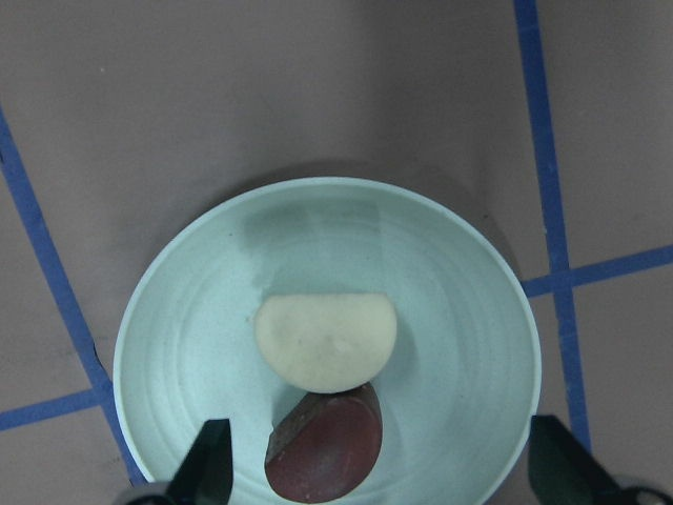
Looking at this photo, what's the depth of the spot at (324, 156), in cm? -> 22.8 cm
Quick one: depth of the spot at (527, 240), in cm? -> 24.2 cm
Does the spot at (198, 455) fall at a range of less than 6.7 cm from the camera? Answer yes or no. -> no
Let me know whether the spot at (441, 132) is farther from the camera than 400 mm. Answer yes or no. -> no
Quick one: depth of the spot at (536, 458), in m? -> 0.140 m
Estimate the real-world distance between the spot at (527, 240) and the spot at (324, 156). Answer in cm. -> 10.9 cm
